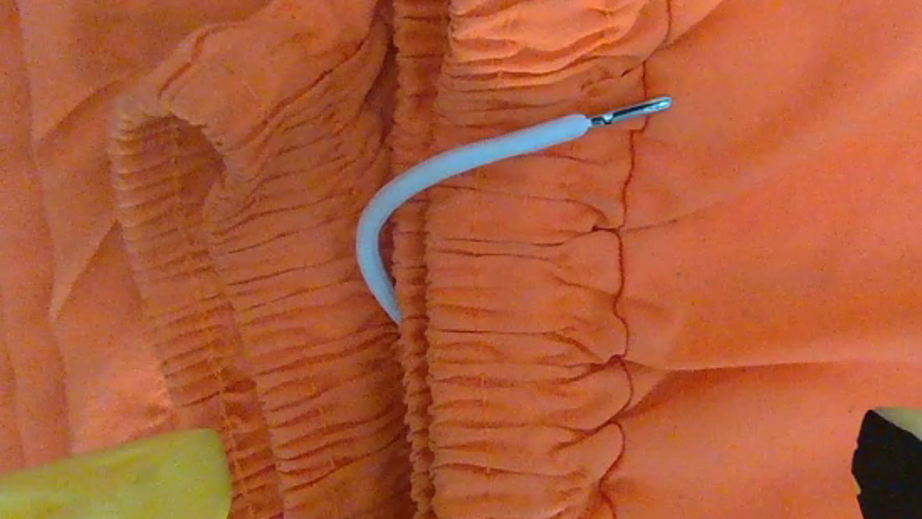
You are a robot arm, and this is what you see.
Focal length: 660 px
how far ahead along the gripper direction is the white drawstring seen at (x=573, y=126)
Roughly 4.4 cm
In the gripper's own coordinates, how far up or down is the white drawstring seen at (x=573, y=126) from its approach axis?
Up by 3.2 cm
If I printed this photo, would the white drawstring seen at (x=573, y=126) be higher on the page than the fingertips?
Yes
